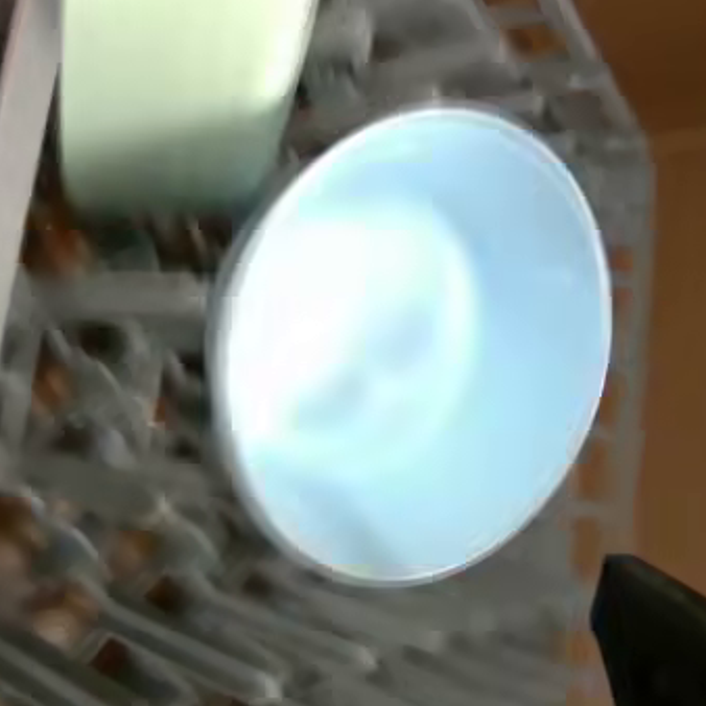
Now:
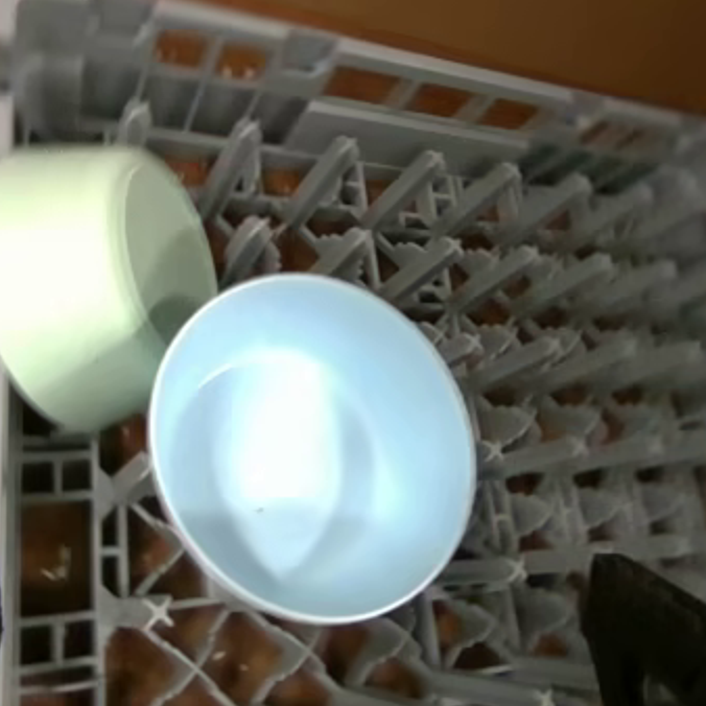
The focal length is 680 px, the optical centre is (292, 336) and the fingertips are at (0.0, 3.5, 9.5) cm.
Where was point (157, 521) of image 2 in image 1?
[88, 357]
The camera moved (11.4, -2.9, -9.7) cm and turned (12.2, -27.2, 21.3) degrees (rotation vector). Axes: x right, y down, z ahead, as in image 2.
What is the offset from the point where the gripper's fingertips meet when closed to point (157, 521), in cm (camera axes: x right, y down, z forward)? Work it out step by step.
Same point in image 1: (88, 357)
Lens distortion: small
Corrected for the turn = (88, 357) rotated by (-12.2, 27.2, -21.3) degrees = (460, 516)
Shift in x = 460 − 157 = 303 px
Pixels from centre = 460 − 292 = 168 px
Depth = (focal length × move right − pixels from centre × move ahead) / shift = (680 × 11.4 − 168 × (-9.7)) / 303 = (7752 − (-1629.6)) / 303 = 9381.6 / 303 = 31.0 cm
Right of the camera = (x − centre x) × depth / focal length = (157 − 292) × 31.0 / 680 = -6.2 cm
Down from the camera = (y − centre y) × depth / focal length = (521 − 336) × 31.0 / 680 = 8.4 cm
From the fingertips = (right, down, depth) − fingertips = (-6.2, 8.4, 31.0) − (0.0, 3.5, 9.5) = (-6.2, 4.9, 21.5) cm
Between the fingers? no
